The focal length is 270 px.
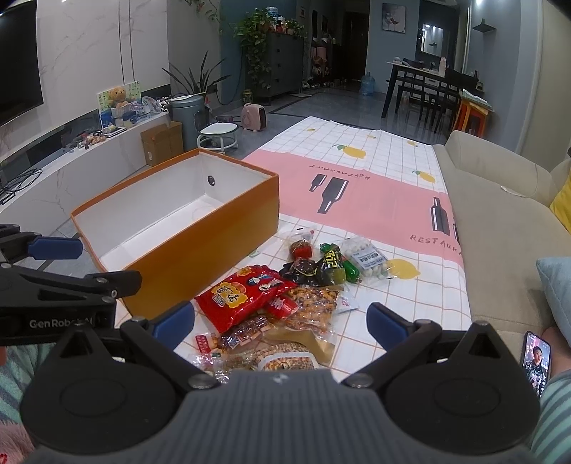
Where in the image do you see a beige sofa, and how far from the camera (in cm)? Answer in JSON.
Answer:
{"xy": [506, 228], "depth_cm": 52.7}

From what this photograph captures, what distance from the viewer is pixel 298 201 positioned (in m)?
0.581

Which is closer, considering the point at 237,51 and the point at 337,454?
the point at 337,454

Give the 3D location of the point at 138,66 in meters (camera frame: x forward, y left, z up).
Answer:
(1.472, 1.090, 1.319)

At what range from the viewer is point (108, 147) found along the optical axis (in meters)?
1.324

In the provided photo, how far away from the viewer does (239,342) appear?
29.9 cm

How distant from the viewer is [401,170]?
73.4 cm

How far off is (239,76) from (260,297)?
3.166 m

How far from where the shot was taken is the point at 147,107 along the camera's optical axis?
1.616 meters

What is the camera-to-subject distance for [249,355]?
0.277 metres

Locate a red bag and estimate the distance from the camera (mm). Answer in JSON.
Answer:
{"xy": [239, 294], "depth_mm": 344}

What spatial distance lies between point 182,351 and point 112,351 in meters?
0.266

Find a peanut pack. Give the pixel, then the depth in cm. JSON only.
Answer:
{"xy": [310, 307], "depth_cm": 33.0}

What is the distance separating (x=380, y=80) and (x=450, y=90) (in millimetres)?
1941

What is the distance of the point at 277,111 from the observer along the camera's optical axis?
278.0 cm

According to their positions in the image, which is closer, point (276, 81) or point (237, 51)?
point (237, 51)

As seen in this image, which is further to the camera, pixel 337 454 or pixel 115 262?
pixel 115 262

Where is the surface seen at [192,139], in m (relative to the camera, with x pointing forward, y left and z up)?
(1.749, 0.653, 0.731)

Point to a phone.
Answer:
[535, 361]

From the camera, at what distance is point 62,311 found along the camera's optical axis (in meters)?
0.082

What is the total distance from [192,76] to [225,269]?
2.244 metres
